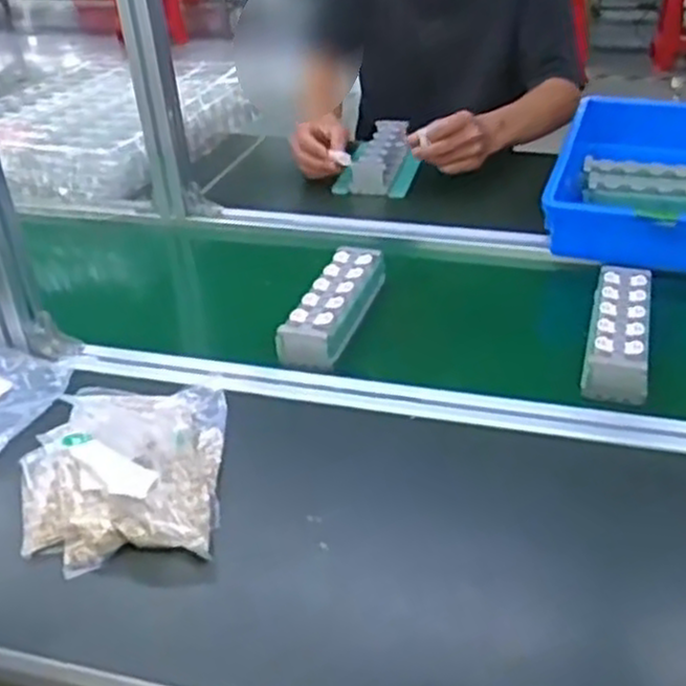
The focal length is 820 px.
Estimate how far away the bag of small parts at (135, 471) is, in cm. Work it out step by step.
Edge pixels: (20, 482), (218, 482)
True size ≈ 16.2 cm
Size in pixels = 218 − 20 = 198 px
Depth = focal length × true size / size in pixels = 820 × 16.2 / 198 = 67.1 cm
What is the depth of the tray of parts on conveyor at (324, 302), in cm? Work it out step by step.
Edge pixels: (369, 248), (292, 367)
True size ≈ 15.2 cm
Size in pixels = √((369 − 292)² + (367 − 248)²) = 142 px
Depth = focal length × true size / size in pixels = 820 × 15.2 / 142 = 87.8 cm
